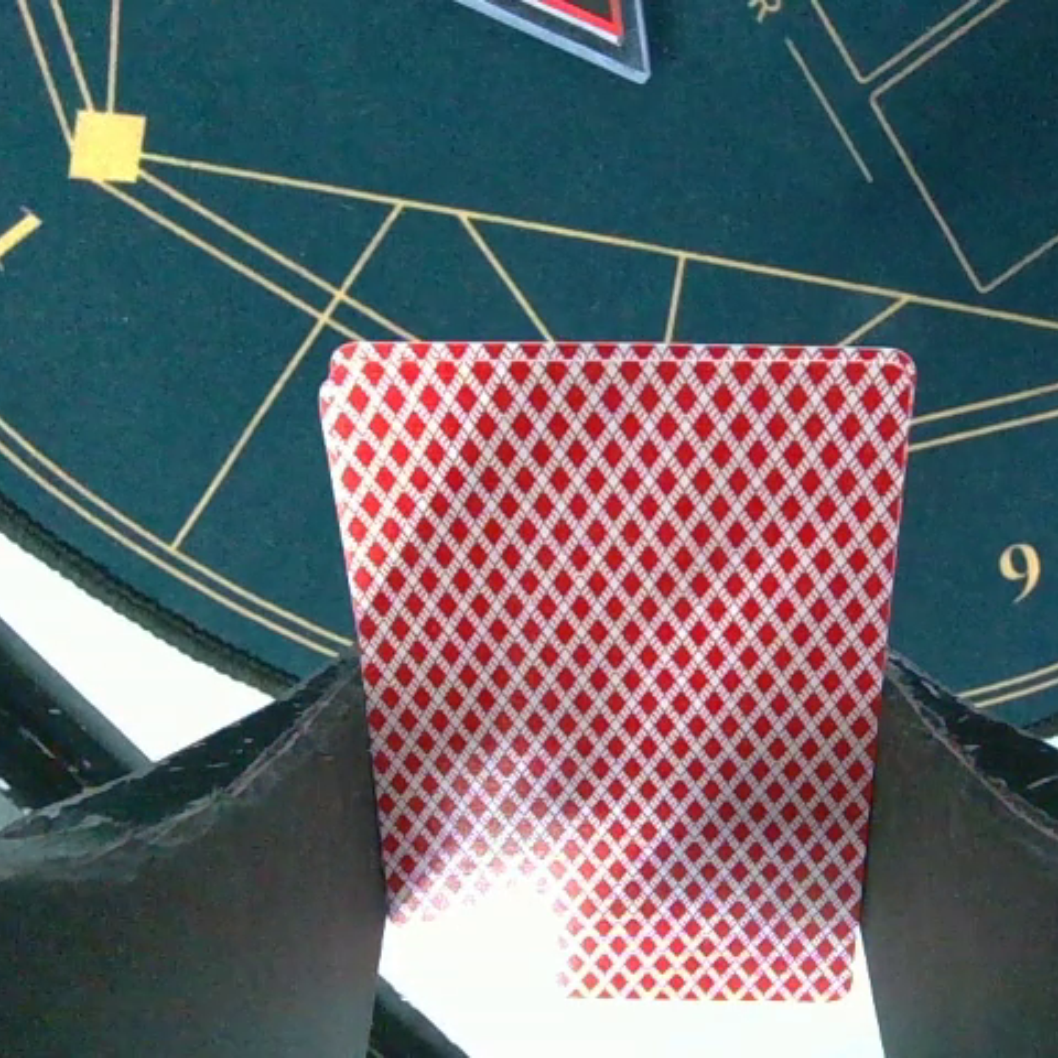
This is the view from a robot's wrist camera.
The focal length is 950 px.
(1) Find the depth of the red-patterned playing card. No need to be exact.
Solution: around 106 millimetres
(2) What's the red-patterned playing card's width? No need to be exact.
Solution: around 62 millimetres
